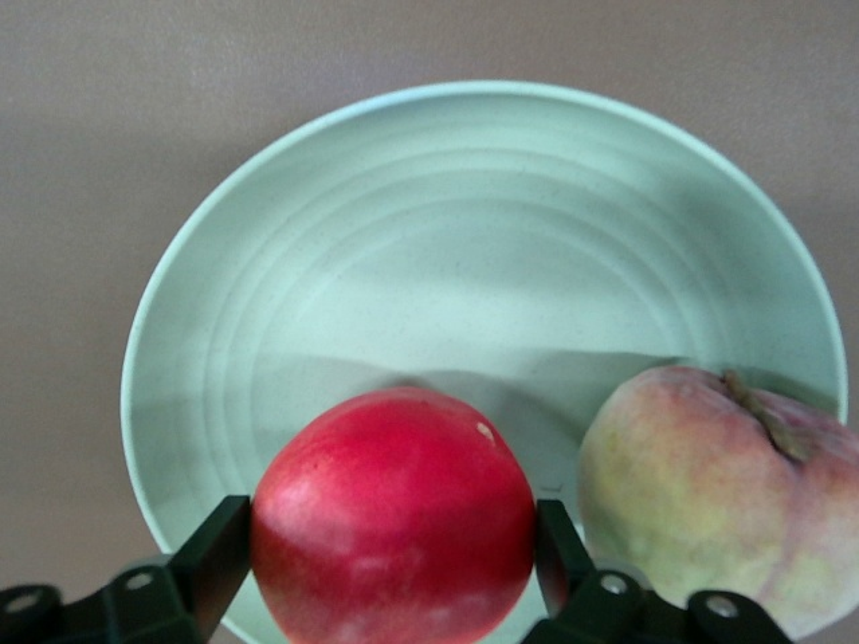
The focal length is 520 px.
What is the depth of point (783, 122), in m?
0.16
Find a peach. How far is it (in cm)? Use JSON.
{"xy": [725, 485], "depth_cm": 12.1}
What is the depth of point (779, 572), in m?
0.12
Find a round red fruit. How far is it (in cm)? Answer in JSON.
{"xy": [397, 518], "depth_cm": 12.8}
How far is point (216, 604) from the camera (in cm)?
12.6
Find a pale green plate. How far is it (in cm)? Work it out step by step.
Position in the image: (471, 201)
Edge pixels: (132, 328), (825, 287)
Size in the image = √((825 - 132)² + (328 - 287)²) = 694 px
Physical size ≈ 19.7 cm
Distance = focal length · physical size / size in the image = 520 · 19.7 / 694 = 14.8 cm
